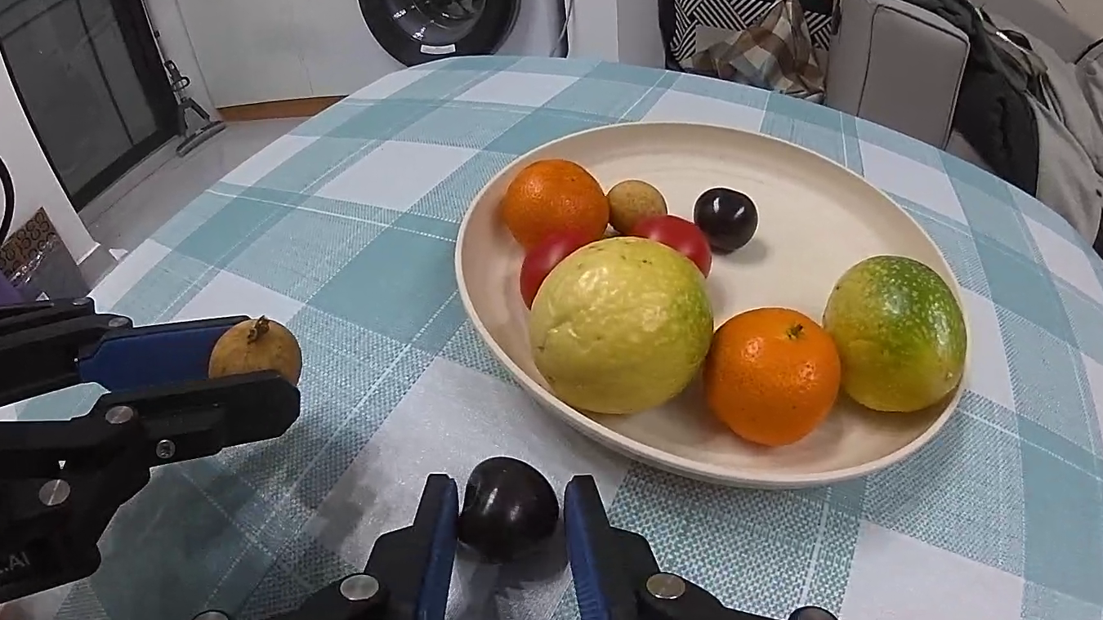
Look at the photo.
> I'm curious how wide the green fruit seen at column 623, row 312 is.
Around 5cm
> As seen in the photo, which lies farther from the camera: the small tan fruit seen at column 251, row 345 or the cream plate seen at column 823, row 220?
The cream plate
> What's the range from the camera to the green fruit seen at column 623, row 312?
Around 12cm
